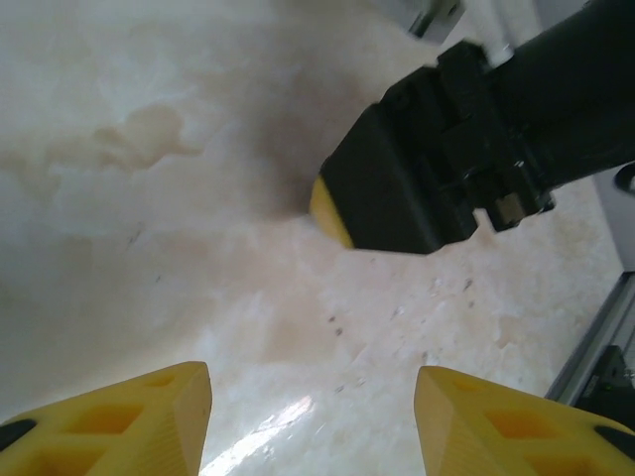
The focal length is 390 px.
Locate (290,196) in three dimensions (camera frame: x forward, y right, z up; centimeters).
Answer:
(21.6, -1.1, 2.5)

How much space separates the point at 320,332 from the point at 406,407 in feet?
0.263

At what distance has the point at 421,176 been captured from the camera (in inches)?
5.67

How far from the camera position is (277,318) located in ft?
0.644

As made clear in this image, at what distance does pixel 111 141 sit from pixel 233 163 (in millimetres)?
57

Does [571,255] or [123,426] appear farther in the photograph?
[571,255]

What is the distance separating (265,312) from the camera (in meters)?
0.193

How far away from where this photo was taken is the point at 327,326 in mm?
214

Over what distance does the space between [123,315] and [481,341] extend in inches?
10.16

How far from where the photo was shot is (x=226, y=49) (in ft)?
0.688

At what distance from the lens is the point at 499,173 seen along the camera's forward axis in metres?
0.127

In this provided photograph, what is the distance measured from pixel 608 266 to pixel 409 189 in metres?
0.522

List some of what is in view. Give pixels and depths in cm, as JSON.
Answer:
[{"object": "marble table", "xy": [198, 198], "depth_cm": 18.4}]

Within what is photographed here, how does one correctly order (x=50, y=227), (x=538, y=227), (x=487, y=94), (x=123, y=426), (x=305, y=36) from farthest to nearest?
1. (x=538, y=227)
2. (x=305, y=36)
3. (x=50, y=227)
4. (x=487, y=94)
5. (x=123, y=426)

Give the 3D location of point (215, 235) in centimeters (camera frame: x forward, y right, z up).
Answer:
(18.5, -4.5, 0.3)

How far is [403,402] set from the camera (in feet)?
0.780

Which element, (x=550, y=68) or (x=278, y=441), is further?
(x=278, y=441)

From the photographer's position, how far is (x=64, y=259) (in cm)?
14.6
